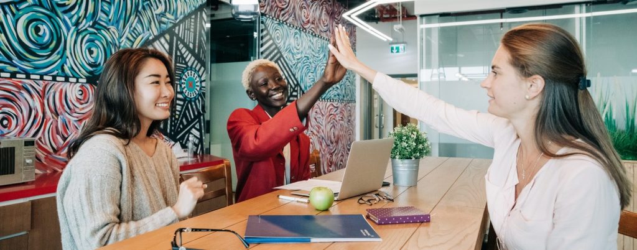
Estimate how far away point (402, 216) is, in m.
1.43
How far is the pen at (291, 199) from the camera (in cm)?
176.4
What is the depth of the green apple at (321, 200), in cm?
153.9
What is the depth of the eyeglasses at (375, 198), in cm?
176.4
